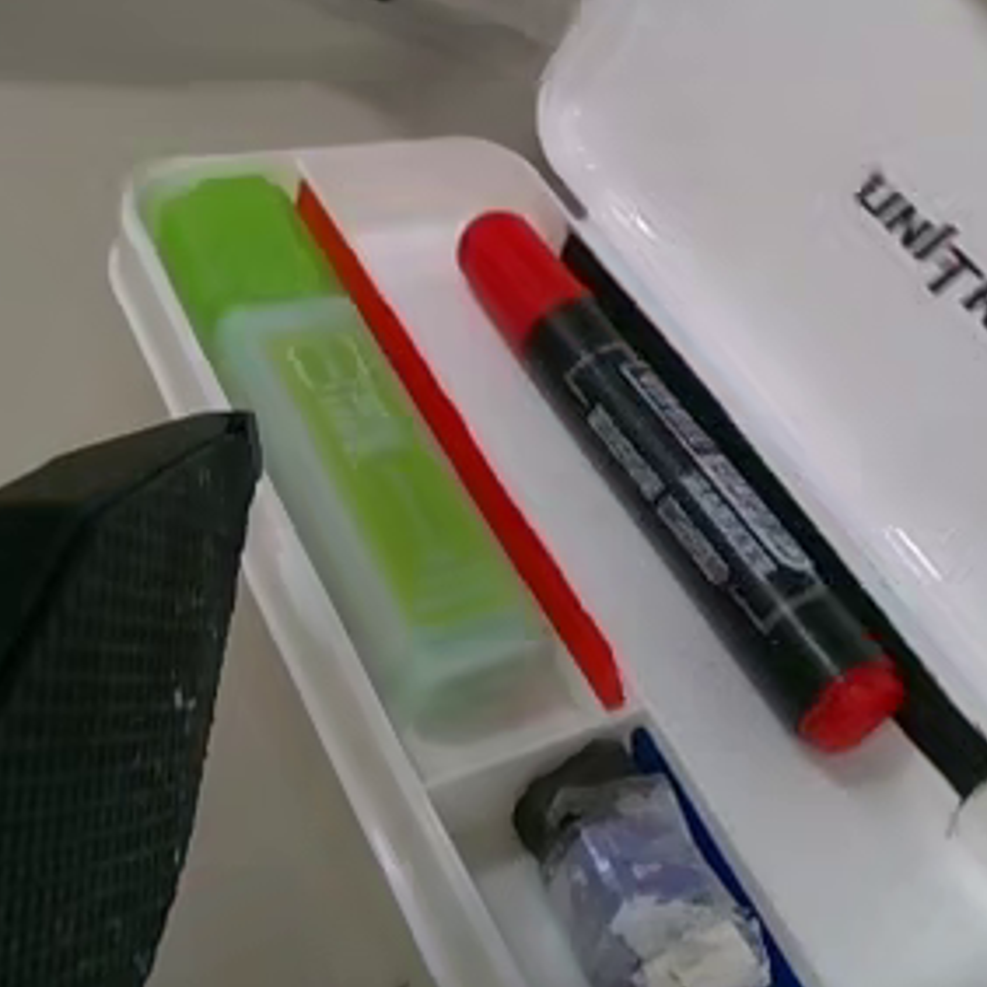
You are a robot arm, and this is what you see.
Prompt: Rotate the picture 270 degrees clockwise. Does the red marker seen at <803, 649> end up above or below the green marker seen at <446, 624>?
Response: above

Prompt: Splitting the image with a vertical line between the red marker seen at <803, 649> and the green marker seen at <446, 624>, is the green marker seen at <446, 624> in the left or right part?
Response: left

